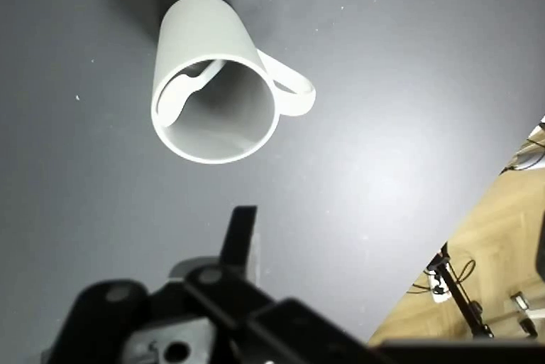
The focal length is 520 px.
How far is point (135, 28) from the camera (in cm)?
42.6
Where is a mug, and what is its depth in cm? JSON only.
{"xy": [220, 105], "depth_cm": 42.5}
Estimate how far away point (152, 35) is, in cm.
43.3
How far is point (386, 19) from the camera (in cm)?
47.2
